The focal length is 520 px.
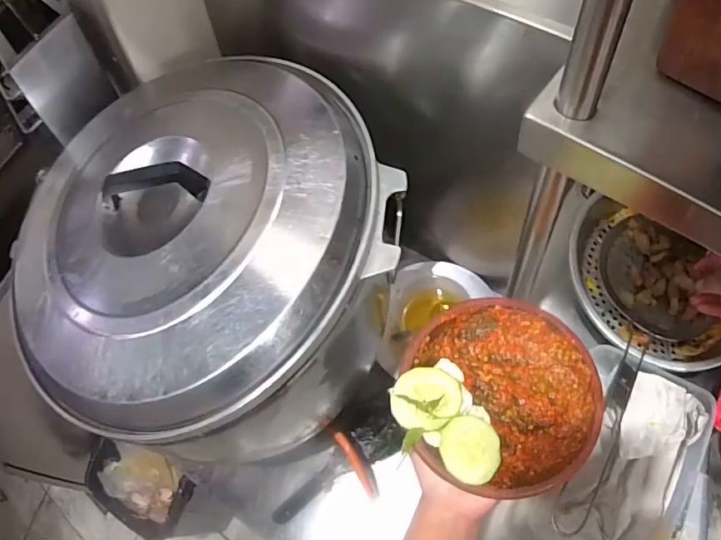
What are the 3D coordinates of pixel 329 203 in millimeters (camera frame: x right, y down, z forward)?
(-32, -65, 509)

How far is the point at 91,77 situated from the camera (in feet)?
2.268

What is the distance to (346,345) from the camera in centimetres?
67.8

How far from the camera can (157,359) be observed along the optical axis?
0.464 m

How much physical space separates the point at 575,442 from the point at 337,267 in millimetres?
269

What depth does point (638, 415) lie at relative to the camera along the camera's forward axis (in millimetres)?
455

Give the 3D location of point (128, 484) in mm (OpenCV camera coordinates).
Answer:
(-591, 490, 1062)

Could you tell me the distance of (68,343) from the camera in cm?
48.4

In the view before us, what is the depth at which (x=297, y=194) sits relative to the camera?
51.7cm

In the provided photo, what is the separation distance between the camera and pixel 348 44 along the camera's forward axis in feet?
2.309

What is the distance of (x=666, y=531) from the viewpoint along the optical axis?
0.434m

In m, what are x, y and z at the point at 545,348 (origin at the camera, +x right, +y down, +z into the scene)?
(0.156, 0.068, 0.414)

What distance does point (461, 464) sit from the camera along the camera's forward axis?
0.343 m
